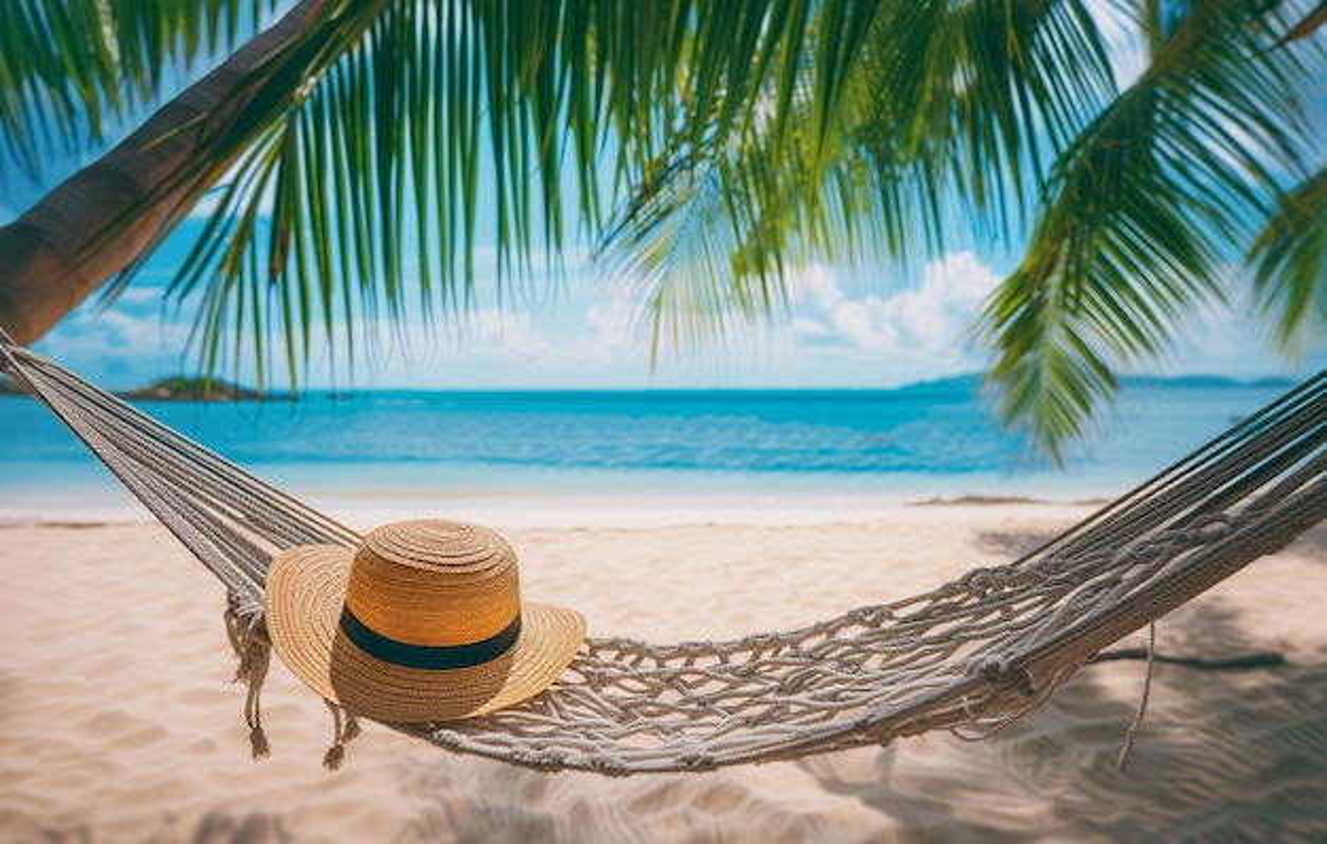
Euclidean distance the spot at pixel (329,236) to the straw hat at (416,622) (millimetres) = 417
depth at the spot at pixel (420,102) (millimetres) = 999
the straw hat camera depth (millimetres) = 1137
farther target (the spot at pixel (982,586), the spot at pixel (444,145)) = spot at pixel (982,586)
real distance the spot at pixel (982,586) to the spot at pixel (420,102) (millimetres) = 778
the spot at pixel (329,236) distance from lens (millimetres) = 1060
